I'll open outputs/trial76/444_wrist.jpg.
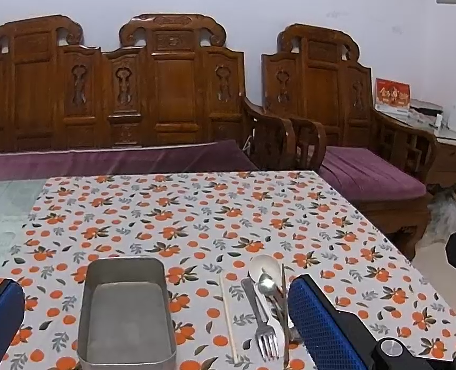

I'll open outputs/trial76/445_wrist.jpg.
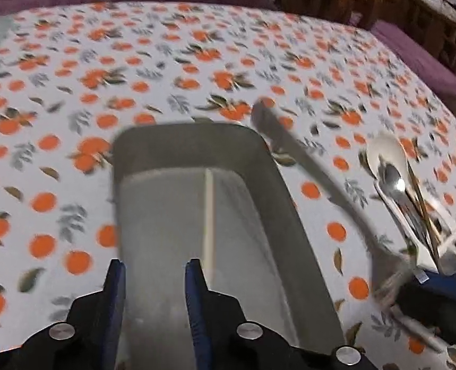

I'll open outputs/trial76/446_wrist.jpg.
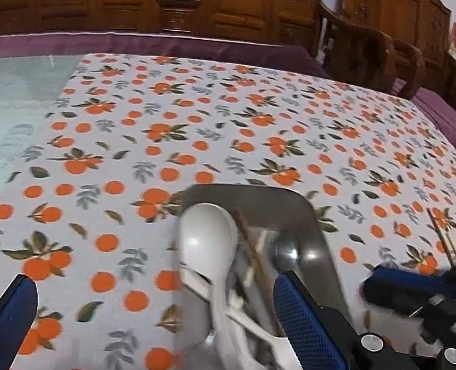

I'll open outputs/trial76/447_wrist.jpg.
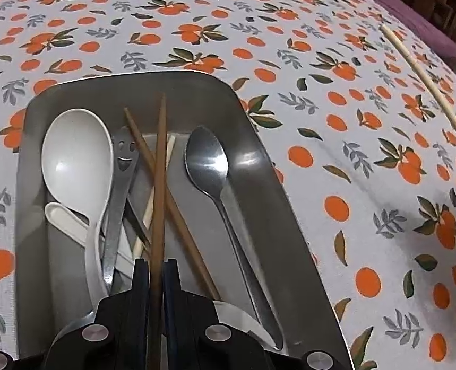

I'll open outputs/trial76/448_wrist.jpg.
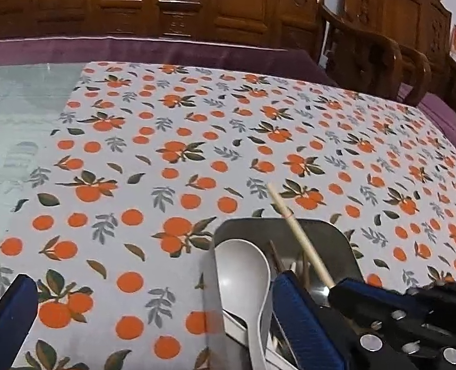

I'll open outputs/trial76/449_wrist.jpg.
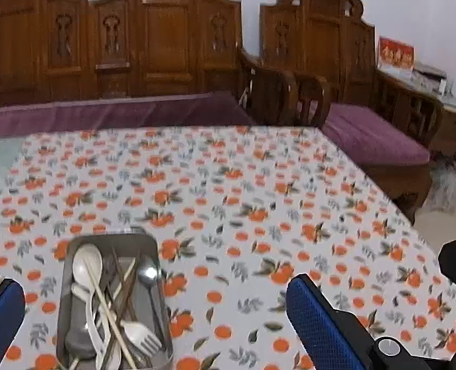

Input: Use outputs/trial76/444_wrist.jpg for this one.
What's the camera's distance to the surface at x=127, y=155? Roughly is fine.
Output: Maybe 1.4 m.
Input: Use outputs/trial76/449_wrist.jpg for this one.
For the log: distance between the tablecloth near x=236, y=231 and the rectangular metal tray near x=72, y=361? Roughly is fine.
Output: Close to 0.3 m.
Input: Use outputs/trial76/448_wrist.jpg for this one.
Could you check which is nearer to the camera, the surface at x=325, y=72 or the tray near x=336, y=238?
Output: Going with the tray near x=336, y=238.
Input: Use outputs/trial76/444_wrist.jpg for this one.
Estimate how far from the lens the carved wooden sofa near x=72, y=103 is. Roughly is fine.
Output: Approximately 1.4 m.
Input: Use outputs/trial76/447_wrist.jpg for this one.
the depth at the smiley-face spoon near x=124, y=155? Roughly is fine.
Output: The depth is 0.2 m.
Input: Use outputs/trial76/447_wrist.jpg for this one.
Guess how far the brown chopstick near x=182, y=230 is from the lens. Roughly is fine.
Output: The depth is 0.2 m.
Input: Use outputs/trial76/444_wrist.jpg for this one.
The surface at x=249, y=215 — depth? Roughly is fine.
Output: I'd estimate 0.8 m.
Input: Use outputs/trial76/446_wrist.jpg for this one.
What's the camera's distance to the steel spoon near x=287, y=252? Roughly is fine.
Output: Roughly 0.3 m from the viewpoint.
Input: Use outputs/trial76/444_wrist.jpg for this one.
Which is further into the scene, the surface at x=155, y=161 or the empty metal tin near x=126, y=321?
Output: The surface at x=155, y=161 is the farther one.
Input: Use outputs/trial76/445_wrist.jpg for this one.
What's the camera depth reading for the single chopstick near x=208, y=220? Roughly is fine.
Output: The camera is 0.3 m from the single chopstick near x=208, y=220.
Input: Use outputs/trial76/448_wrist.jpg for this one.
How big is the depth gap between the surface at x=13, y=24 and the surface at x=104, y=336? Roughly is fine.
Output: The surface at x=13, y=24 sits 0.8 m further back.
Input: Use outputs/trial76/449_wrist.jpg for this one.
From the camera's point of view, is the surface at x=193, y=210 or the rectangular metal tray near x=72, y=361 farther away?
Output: The surface at x=193, y=210 is farther.
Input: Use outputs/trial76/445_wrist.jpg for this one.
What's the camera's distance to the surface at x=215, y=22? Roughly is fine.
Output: About 0.6 m from the camera.
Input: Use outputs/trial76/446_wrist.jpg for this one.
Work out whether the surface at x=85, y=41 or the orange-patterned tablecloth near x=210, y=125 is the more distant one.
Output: It would be the surface at x=85, y=41.
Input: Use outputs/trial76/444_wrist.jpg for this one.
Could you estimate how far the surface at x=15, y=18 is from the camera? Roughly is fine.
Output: Approximately 1.2 m.
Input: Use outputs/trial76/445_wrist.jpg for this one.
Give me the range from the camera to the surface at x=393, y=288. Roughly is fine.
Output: I'd say 0.1 m.
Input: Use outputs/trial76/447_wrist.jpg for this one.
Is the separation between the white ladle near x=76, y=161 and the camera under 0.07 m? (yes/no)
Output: no
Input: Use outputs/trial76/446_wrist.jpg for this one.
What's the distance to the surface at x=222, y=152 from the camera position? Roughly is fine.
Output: It's roughly 0.4 m from the lens.
